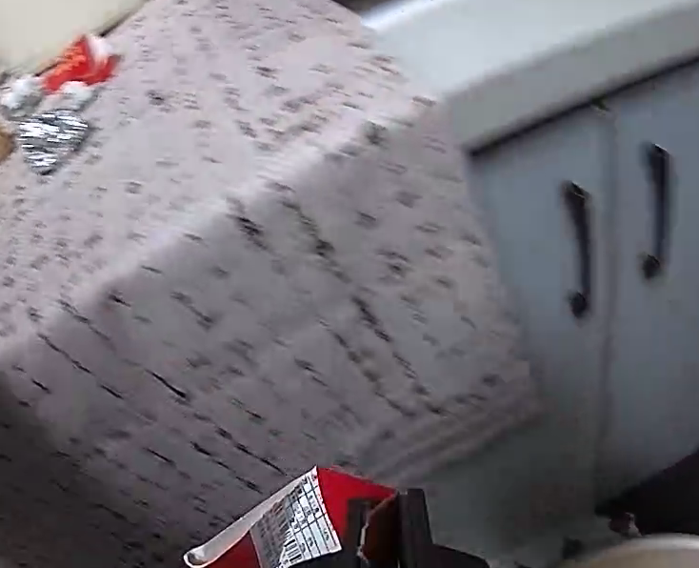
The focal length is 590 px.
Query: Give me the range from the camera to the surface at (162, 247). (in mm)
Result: 241
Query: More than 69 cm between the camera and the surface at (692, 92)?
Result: No
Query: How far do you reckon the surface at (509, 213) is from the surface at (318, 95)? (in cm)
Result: 12.5
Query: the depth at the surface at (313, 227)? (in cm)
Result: 25.6
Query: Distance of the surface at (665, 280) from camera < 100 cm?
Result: Yes
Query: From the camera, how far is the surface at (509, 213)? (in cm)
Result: 31.4
